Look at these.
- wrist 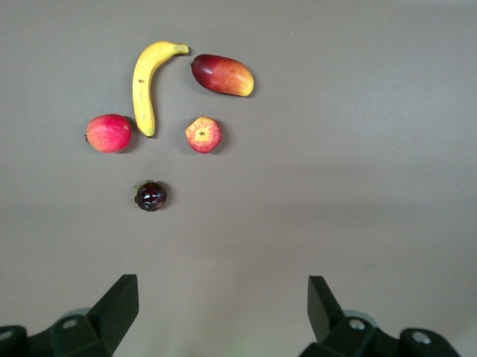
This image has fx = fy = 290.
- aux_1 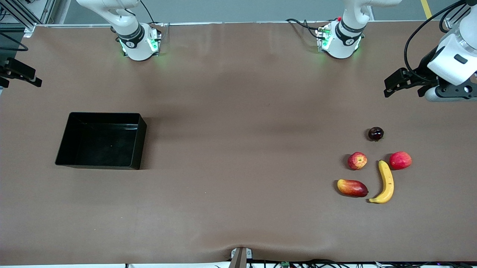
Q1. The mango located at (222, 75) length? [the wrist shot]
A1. 12 cm

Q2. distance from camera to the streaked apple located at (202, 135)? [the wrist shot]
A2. 54 cm

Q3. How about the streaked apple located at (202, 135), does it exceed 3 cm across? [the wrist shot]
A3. Yes

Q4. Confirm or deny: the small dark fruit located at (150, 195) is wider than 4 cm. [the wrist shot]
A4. Yes

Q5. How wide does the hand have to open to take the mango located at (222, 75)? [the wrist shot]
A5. 6 cm

